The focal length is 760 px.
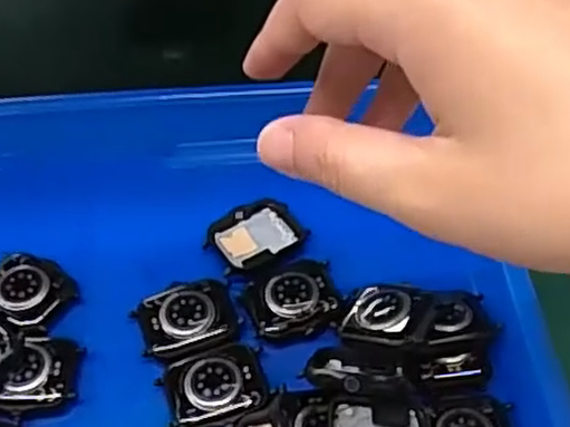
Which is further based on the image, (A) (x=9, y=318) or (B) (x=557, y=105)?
(A) (x=9, y=318)

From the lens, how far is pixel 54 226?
40.5cm

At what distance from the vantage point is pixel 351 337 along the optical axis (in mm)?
337

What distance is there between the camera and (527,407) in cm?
30.9

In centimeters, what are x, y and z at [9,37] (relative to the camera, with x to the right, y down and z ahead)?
(-59.9, -38.1, 169.6)

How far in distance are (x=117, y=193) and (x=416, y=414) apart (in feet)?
0.696

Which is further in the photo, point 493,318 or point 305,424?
point 493,318

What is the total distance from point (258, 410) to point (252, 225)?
0.341ft

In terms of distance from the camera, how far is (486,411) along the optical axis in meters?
0.310

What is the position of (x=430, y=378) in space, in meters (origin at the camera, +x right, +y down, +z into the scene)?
(0.063, 0.071, 0.324)

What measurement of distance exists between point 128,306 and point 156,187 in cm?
9.3

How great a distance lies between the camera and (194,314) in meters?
0.342

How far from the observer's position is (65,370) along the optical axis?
32.9 centimetres

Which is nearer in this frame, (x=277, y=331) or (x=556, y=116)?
(x=556, y=116)

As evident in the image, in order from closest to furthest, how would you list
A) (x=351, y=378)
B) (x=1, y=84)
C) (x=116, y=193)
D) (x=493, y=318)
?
(x=351, y=378) → (x=493, y=318) → (x=116, y=193) → (x=1, y=84)

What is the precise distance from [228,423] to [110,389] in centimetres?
5.5

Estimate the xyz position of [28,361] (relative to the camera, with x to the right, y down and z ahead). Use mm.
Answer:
(-111, 64, 327)

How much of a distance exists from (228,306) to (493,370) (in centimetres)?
12.2

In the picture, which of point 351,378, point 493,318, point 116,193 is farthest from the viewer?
point 116,193

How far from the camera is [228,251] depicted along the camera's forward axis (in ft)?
1.230

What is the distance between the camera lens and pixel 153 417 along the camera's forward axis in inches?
12.65

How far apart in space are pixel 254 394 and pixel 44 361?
0.306 ft

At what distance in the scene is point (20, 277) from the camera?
0.356m
